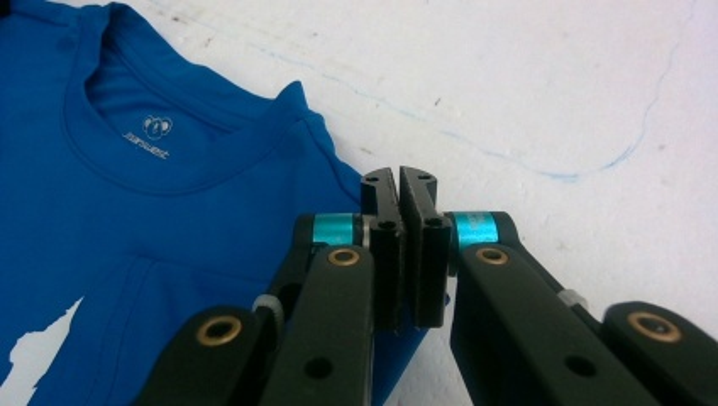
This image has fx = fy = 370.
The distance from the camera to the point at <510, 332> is 53 millimetres.
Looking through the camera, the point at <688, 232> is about 122 millimetres away.
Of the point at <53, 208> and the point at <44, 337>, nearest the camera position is the point at <44, 337>.
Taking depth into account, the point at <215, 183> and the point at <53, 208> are 67 millimetres apart.
